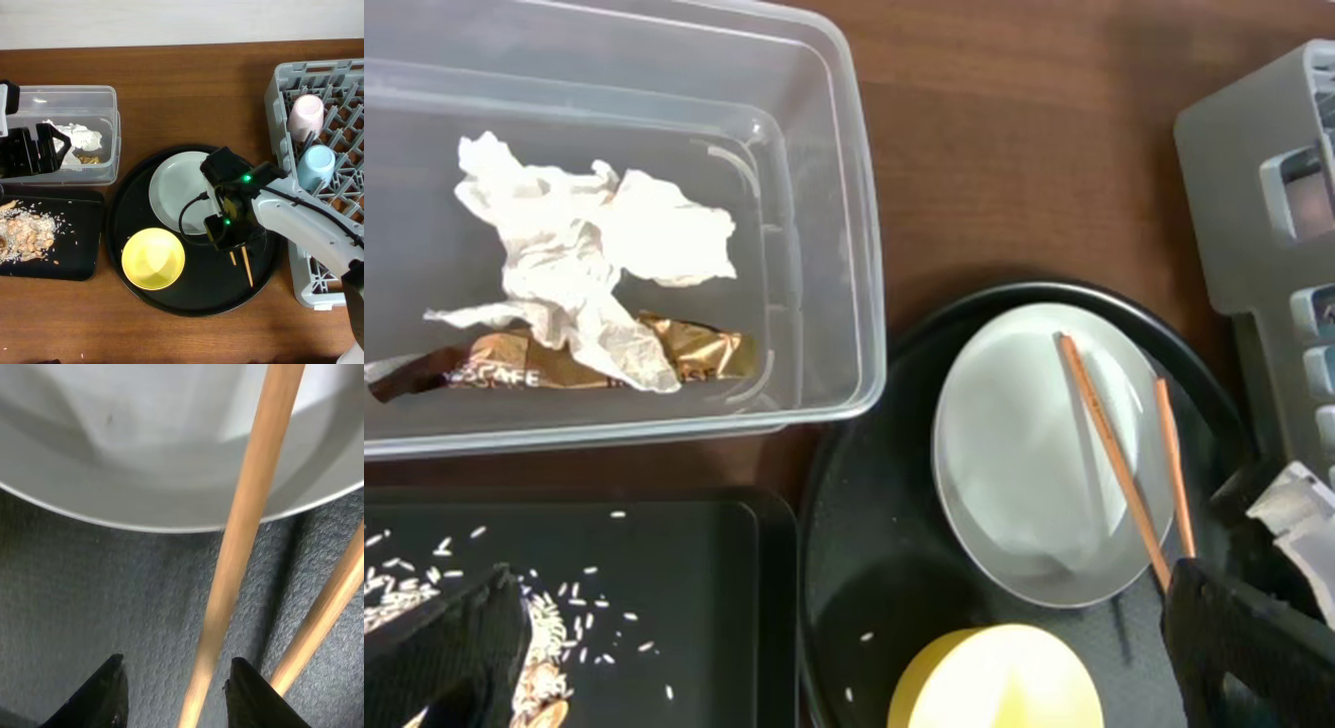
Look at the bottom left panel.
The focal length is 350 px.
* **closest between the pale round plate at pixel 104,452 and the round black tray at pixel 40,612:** the pale round plate
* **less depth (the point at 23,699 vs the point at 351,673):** the point at 351,673
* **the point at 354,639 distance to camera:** 12.6 cm
